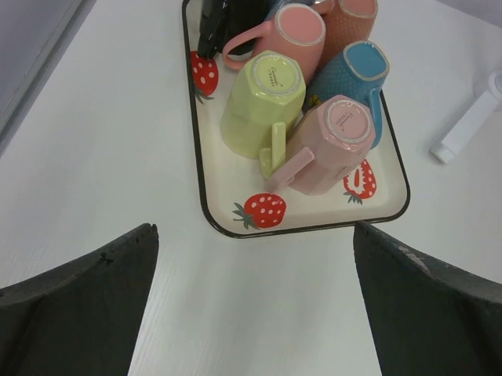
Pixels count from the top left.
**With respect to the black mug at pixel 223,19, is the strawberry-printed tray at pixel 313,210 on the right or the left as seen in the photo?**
right

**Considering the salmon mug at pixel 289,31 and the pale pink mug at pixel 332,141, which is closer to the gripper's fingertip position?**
the pale pink mug

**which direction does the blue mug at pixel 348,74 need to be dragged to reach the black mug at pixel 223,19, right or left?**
left

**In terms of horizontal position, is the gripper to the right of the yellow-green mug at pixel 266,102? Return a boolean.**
false

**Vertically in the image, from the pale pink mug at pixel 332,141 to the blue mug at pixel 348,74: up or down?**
up

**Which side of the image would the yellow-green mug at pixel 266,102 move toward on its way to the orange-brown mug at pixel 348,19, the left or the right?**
right

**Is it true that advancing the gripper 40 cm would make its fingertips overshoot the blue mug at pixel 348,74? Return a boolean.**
true

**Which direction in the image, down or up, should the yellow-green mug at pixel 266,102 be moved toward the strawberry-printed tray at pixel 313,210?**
down

